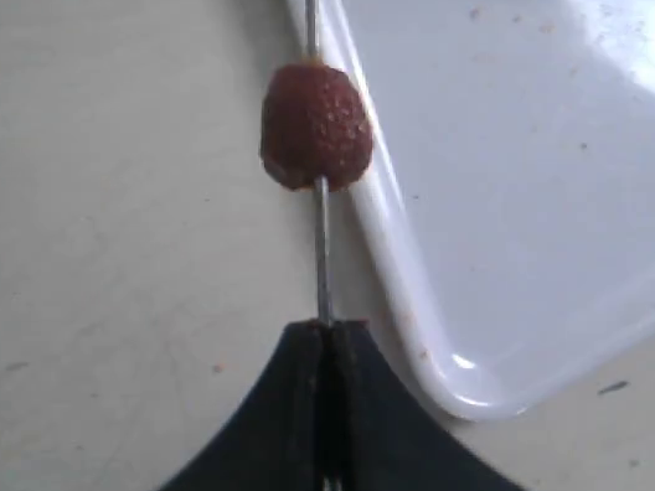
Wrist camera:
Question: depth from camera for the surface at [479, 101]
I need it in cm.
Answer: 20.6

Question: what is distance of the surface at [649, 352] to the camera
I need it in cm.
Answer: 24.3

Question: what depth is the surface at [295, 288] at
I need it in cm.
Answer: 19.0

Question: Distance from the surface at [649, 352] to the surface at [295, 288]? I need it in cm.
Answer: 14.7

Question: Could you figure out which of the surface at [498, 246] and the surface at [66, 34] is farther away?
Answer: surface at [498, 246]

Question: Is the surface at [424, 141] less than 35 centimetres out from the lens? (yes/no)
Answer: Yes

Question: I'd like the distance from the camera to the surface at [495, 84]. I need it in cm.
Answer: 20.8

